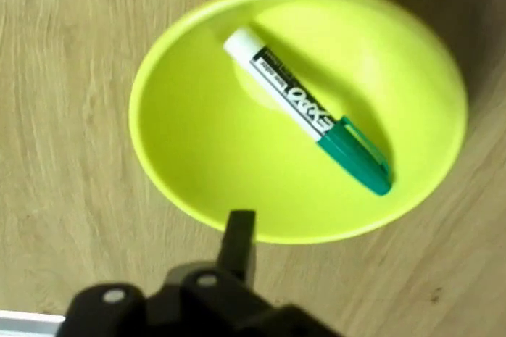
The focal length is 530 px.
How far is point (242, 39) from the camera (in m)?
0.302
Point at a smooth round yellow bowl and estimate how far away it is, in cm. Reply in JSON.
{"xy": [230, 157], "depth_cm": 32.7}
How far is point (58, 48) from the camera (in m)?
0.324
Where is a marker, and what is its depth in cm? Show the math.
Position in the image: (333, 133)
Edges: (231, 35), (390, 185)
Span in pixels = √((390 - 231)² + (185 - 35)²) = 219 px
True span ≈ 12.7 cm
Depth = focal length × true span / span in pixels = 530 × 12.7 / 219 = 30.7 cm
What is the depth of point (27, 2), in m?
0.304
